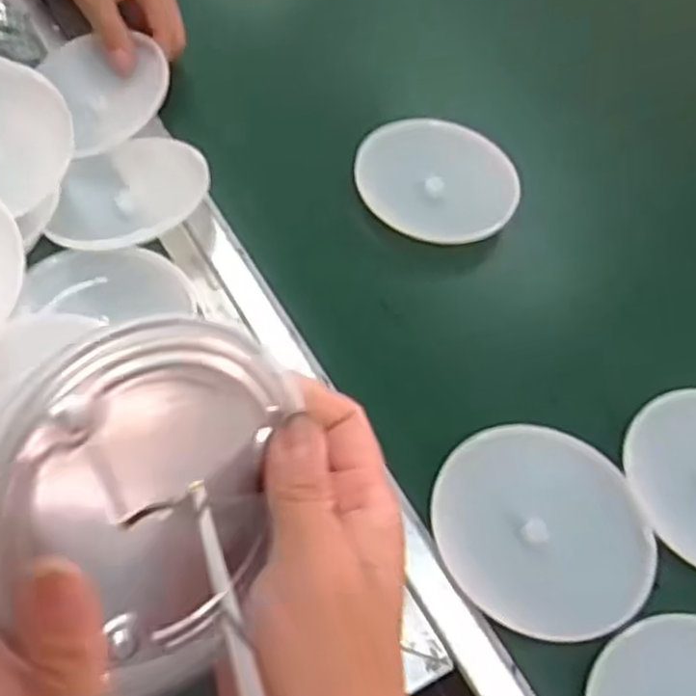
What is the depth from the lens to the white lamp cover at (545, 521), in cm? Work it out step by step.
Edges: (433, 536), (655, 538)
Actual span across the view ≈ 11.6 cm
Apparent span = √((655 - 433)² + (538 - 536)²) = 222 px
Focal length ≈ 760 px
Depth = focal length × actual span / apparent span = 760 × 11.6 / 222 = 39.7 cm
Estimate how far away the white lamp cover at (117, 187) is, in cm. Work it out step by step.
Edges: (44, 232), (209, 171)
Actual span across the view ≈ 11.5 cm
Apparent span = √((209 - 44)² + (232 - 171)²) = 176 px
Depth = focal length × actual span / apparent span = 760 × 11.5 / 176 = 49.7 cm
